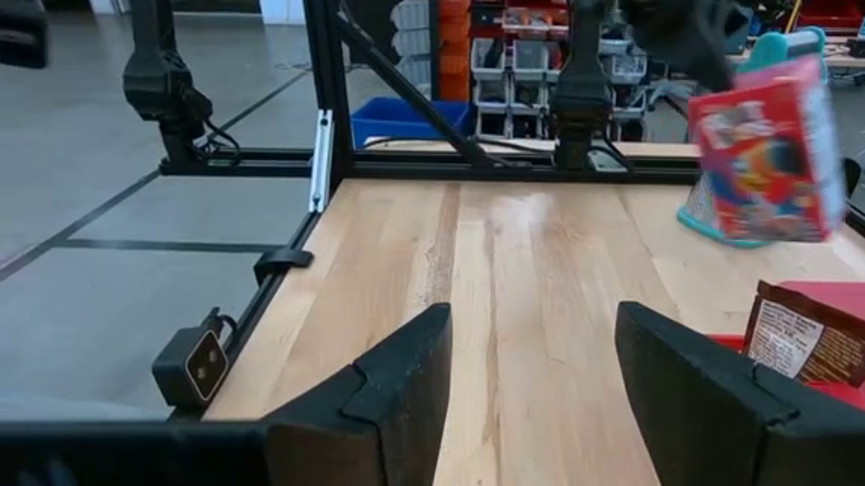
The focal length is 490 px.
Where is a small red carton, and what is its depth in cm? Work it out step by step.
Location: (763, 124)
Edge pixels: (750, 72), (794, 240)
Apparent span = √((794 − 750)² + (240 − 72)²) = 174 px
True span ≈ 12.2 cm
Depth = focal length × true span ÷ apparent span = 490 × 12.2 ÷ 174 = 34.4 cm
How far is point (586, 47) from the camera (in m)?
0.680
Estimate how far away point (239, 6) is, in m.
5.921
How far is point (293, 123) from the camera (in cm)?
335.2
